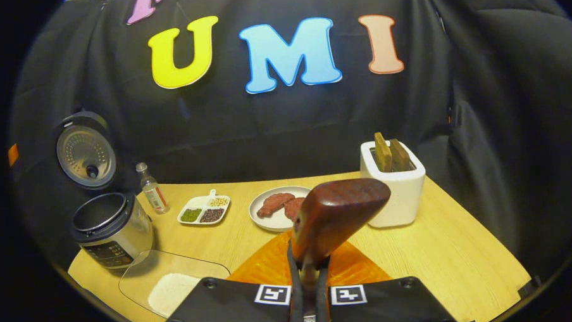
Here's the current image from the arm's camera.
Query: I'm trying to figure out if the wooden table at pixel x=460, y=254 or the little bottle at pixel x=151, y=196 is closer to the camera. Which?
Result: The nearer one is the wooden table.
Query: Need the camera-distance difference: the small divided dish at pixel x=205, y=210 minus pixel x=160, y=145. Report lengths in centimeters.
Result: Depth difference is -22.4 centimetres.
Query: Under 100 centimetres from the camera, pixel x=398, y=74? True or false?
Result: true
